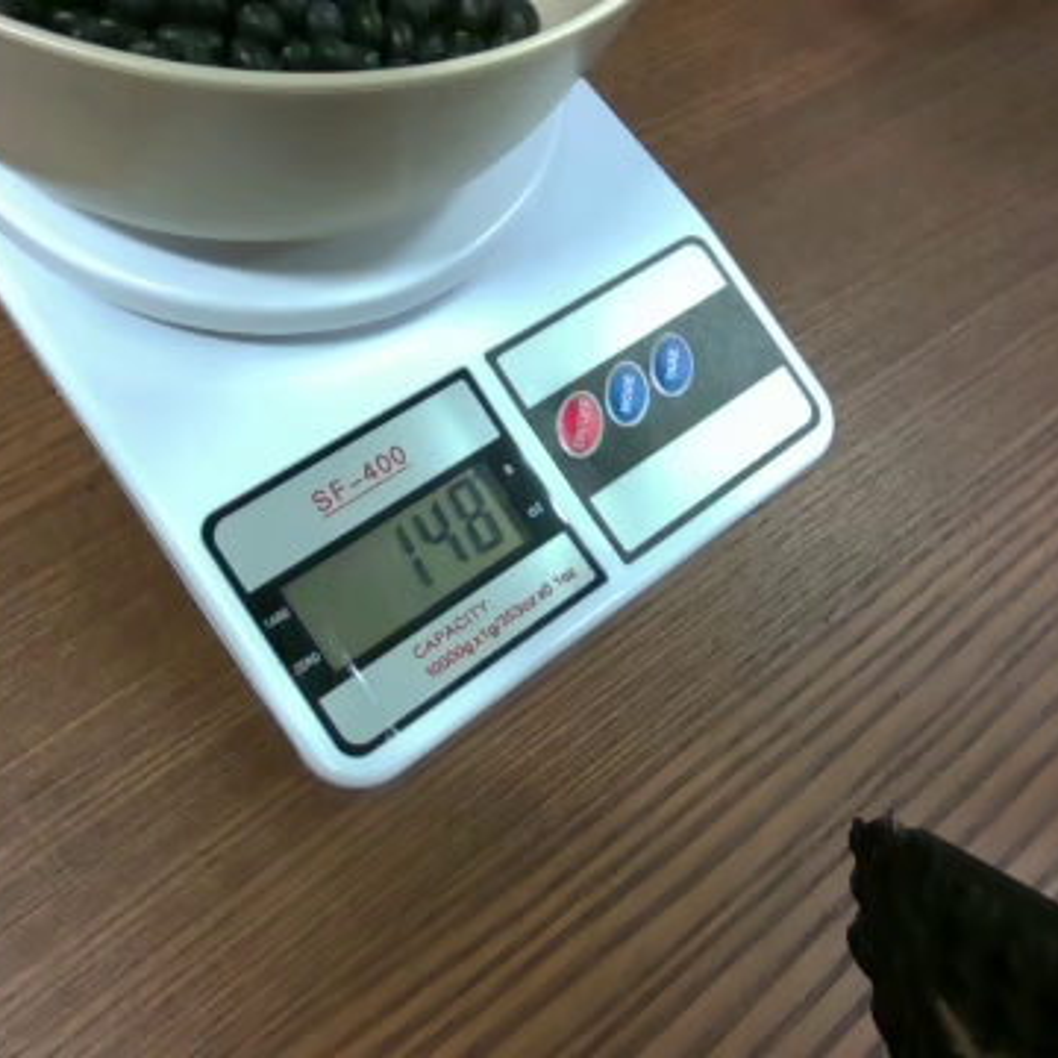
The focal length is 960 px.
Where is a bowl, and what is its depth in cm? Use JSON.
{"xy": [204, 151], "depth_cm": 13.8}
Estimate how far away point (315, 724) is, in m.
0.184
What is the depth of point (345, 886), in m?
0.193
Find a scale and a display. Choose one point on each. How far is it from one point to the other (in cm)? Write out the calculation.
Scale: pixel (439, 415), depth ≈ 20.5 cm
Display: pixel (424, 548), depth ≈ 19.8 cm
Gap in the image plane ≈ 2.8 cm
Depth gap = 20.5 - 19.8 = 0.7 cm
Total distance = √(gap in the image plane² + depth gap²) = √(2.8² + 0.7²) = 2.9 cm
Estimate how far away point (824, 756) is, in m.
0.223
